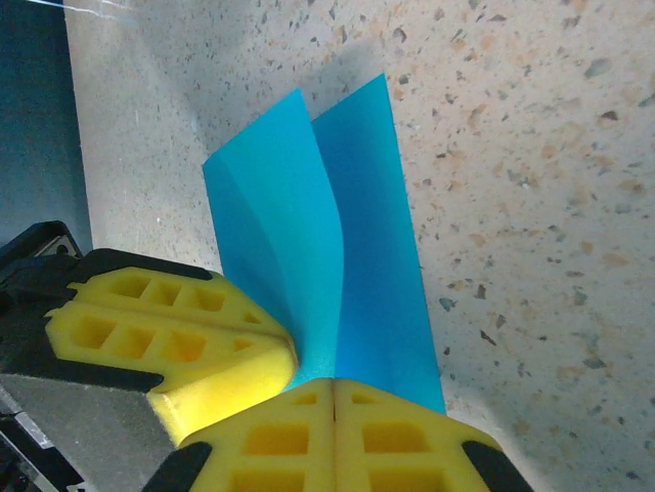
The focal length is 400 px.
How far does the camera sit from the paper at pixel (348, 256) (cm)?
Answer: 12 cm.
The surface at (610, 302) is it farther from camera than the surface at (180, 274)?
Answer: No.
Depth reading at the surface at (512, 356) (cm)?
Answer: 8 cm.
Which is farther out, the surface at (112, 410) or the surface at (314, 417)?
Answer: The surface at (112, 410).
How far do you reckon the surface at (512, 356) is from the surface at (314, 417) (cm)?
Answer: 4 cm.
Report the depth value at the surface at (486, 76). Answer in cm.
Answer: 8 cm.
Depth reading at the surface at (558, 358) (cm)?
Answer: 8 cm.
